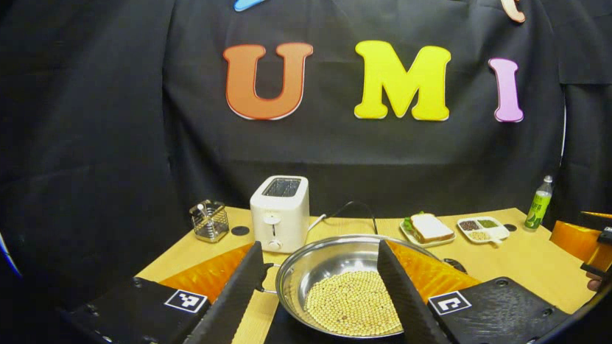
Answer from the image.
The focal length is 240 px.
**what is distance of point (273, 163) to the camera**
31.4in

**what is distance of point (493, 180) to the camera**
27.4in

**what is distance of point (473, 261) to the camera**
16.0in

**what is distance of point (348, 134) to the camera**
29.5in

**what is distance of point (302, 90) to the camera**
28.6in

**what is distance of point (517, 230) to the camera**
18.5in

